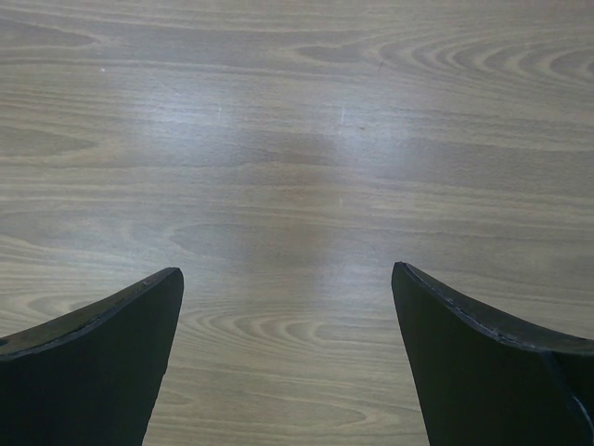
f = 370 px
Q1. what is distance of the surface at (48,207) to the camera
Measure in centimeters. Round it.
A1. That's 28 centimetres.

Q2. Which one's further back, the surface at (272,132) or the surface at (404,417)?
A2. The surface at (404,417), I'd say.

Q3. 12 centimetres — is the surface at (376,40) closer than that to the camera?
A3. no

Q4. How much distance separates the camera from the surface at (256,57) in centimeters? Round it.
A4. Depth: 26 centimetres.

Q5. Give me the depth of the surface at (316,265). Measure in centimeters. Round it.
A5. It's about 28 centimetres away.

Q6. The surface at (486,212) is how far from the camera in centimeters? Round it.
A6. Estimated at 27 centimetres.

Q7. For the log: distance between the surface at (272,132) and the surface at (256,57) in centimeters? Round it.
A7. Roughly 5 centimetres.

